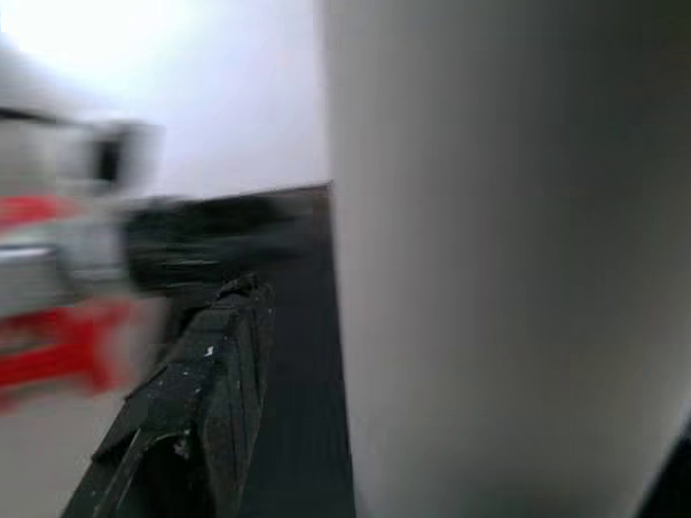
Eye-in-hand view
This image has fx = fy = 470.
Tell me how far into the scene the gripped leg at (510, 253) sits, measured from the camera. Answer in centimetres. Approximately 4.8 cm.
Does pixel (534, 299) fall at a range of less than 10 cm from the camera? Yes.
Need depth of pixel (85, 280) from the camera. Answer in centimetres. Approximately 26.8 cm.
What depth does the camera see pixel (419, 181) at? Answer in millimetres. Approximately 49 mm.
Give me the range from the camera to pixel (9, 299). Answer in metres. Approximately 0.273 m.
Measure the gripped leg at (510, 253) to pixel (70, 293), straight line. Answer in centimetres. Approximately 28.7 cm.
